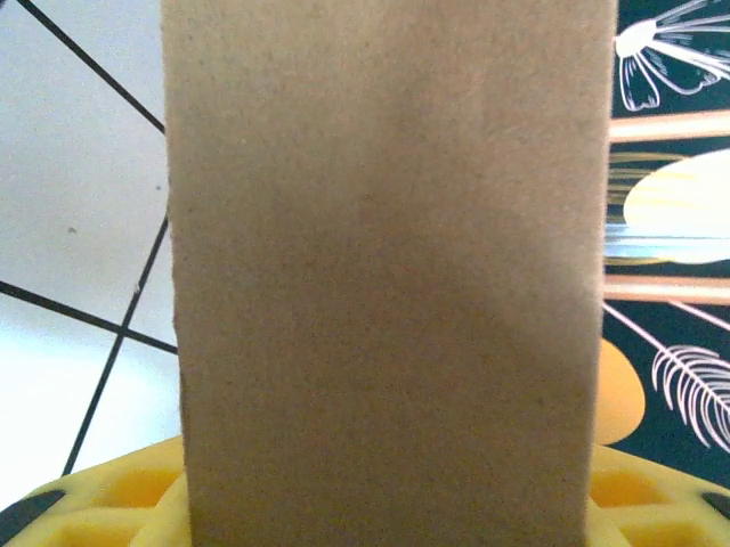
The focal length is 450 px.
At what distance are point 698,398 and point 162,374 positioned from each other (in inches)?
29.43

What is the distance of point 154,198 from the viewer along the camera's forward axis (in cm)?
22.4

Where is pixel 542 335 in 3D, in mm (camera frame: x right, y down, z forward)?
(22, 7, 55)

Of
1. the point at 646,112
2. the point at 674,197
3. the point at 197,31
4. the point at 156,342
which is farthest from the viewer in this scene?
the point at 674,197

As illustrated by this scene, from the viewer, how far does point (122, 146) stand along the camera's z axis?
0.206 metres

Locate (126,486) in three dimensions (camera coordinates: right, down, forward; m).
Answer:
(-0.035, 0.031, 0.065)

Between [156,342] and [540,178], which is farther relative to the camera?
[156,342]

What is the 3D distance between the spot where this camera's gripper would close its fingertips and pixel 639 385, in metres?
0.745

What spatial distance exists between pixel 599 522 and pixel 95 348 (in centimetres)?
20.7

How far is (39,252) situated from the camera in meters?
0.175

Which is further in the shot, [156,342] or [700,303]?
[700,303]

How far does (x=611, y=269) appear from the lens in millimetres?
768

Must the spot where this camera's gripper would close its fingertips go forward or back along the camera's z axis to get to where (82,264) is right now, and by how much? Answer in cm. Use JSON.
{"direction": "forward", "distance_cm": 9.8}

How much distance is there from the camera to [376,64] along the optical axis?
5.2 centimetres

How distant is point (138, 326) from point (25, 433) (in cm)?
6.2

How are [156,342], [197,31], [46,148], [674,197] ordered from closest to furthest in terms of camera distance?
[197,31] → [46,148] → [156,342] → [674,197]

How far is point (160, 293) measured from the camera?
231 millimetres

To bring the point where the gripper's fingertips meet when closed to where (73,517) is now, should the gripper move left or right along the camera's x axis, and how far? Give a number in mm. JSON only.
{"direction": "left", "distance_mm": 38}

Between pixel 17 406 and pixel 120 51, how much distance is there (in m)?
0.157

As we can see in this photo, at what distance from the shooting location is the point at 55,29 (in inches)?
6.98

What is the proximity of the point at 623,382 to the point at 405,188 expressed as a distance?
2.556 ft

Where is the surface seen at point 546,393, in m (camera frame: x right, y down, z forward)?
(0.023, 0.014, 0.055)

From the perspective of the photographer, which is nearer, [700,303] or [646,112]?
[646,112]

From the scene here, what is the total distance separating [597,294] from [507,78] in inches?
1.10

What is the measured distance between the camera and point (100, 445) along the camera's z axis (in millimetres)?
204

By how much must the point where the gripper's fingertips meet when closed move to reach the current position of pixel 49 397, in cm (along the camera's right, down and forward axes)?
(-12.9, 1.5, 8.8)

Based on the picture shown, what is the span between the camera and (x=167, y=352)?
9.33 inches
